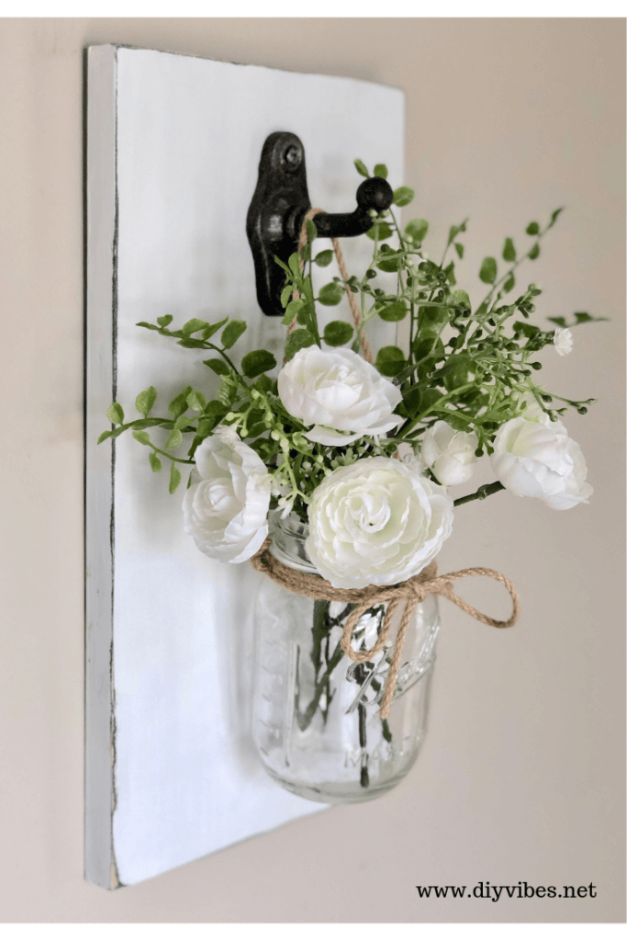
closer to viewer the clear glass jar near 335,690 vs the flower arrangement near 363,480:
the flower arrangement
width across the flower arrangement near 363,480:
25.4 centimeters
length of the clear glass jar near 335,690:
13.8 centimeters
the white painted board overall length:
35.7 centimeters
